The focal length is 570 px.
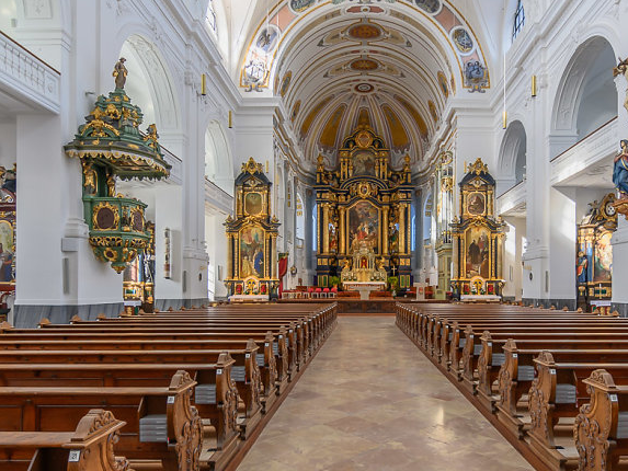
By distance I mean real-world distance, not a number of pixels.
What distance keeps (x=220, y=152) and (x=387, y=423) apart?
53.4ft

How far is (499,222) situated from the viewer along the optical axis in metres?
18.7

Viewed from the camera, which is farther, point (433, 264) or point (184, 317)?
point (433, 264)

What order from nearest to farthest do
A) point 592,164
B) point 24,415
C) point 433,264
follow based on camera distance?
point 24,415, point 592,164, point 433,264

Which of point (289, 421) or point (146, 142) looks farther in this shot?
point (146, 142)

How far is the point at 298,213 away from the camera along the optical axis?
29422 mm

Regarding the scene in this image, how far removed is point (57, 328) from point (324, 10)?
53.1 ft

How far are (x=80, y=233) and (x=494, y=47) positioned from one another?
15.1 m

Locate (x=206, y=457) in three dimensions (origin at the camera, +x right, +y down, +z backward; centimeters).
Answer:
(-64, 135, -363)

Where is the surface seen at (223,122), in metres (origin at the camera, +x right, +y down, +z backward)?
(-2.88, -3.68, -18.57)

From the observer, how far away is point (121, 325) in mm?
6712

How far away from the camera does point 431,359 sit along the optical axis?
26.1ft

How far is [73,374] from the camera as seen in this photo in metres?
3.59

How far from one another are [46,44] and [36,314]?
3.78 m

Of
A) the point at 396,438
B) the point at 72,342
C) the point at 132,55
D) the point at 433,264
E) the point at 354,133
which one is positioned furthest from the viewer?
the point at 354,133

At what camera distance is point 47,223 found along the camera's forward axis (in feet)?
27.0

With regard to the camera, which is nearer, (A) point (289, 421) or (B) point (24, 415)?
(B) point (24, 415)

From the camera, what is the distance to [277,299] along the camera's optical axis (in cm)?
1977

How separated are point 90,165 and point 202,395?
5.91 m

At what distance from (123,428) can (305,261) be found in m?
27.3

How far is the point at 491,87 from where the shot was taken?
19.0 metres

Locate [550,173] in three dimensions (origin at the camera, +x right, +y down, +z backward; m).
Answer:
(5.72, -1.49, -13.10)

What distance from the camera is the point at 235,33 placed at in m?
18.9
